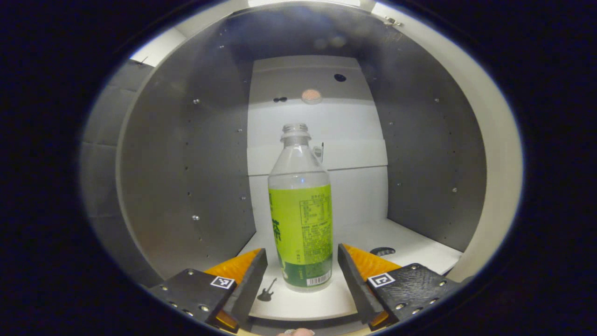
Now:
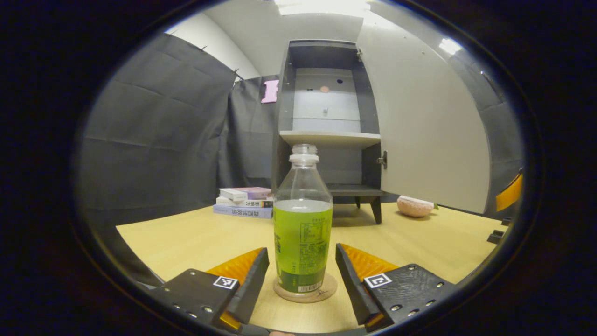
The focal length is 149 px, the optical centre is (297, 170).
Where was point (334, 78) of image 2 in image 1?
[329, 73]
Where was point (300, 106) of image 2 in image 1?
[261, 141]
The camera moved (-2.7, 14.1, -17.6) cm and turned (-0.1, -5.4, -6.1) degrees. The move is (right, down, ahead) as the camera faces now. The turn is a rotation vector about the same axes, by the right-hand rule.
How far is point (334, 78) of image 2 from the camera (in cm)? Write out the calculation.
Match in image 1: (329, 73)
Lens distortion: too large to triangulate
Depth by eye ≈ 34.1 cm
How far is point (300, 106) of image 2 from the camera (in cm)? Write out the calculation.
Match in image 1: (261, 141)
Lens distortion: too large to triangulate
Depth by eye ≈ 34.4 cm
